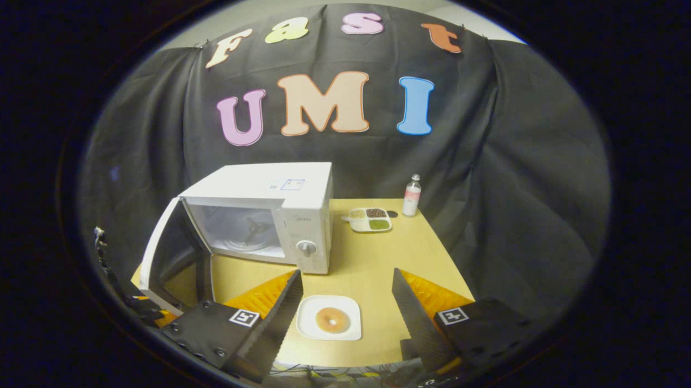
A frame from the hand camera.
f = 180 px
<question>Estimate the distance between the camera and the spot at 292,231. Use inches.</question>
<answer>Approx. 13.8 inches</answer>
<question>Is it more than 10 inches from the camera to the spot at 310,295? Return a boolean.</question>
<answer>True</answer>
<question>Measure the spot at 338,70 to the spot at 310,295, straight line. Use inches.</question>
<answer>Approx. 34.2 inches</answer>
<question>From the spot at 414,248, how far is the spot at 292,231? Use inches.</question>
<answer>Approx. 15.5 inches</answer>
